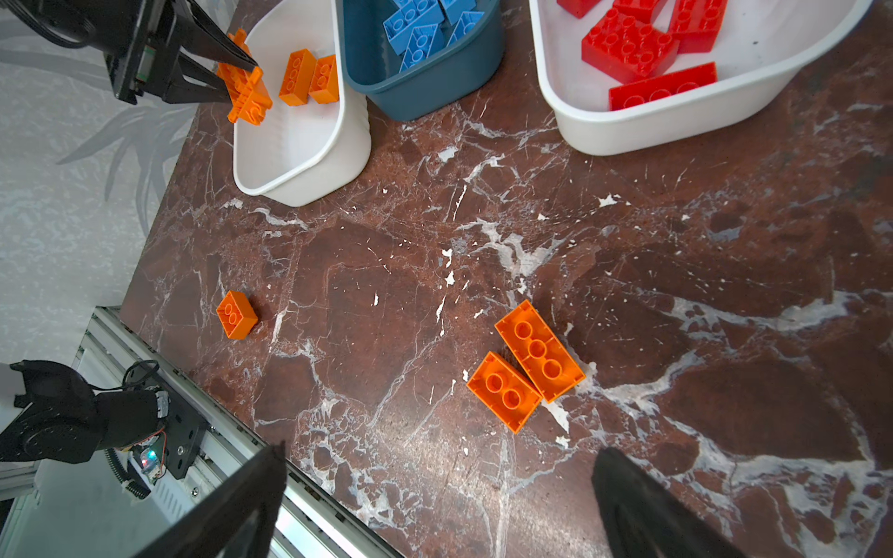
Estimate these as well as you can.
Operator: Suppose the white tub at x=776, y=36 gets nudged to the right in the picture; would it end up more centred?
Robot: no
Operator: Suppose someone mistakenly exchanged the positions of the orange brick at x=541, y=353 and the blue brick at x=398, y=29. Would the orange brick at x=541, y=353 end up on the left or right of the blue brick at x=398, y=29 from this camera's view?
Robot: left
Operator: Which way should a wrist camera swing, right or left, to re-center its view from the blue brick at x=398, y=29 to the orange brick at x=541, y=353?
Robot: right
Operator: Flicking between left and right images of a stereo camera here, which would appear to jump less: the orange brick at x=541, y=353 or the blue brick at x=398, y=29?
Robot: the blue brick
